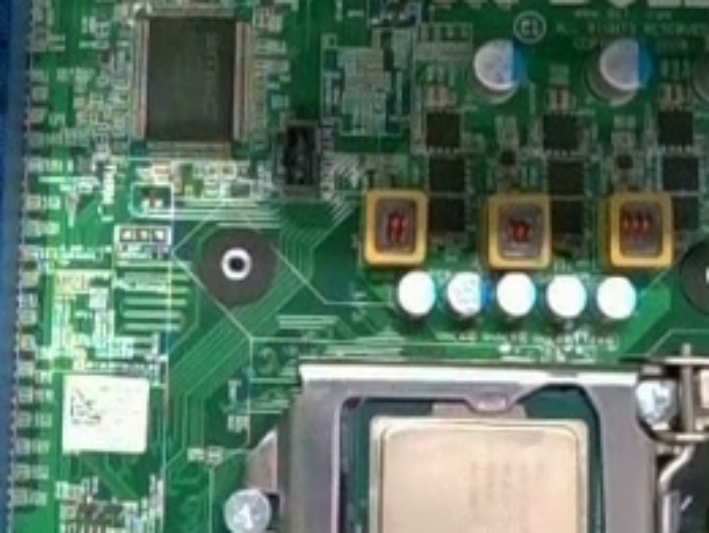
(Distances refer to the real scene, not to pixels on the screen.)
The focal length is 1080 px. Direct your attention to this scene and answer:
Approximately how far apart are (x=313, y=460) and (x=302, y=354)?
0.02 meters

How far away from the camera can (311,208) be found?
0.552 ft

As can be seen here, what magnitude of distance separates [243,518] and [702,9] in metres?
0.11

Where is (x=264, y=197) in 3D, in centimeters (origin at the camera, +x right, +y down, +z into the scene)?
(-1.4, -1.1, 16.8)

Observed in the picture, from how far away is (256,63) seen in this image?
0.17 m

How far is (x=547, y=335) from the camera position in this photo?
0.550 ft

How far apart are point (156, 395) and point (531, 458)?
0.188 feet

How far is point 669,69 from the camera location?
17.3cm

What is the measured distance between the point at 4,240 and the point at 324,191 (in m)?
0.05

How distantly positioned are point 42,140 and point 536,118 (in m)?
0.08

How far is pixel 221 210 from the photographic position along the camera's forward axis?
0.17 metres

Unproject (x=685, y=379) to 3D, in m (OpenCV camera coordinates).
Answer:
(0.050, 0.017, 0.166)

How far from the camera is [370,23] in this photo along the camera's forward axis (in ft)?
0.56

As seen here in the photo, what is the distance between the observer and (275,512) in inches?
6.39

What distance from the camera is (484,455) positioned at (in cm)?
16.1

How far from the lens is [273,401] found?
0.545 ft

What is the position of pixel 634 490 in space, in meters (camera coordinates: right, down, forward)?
(0.041, 0.033, 0.164)
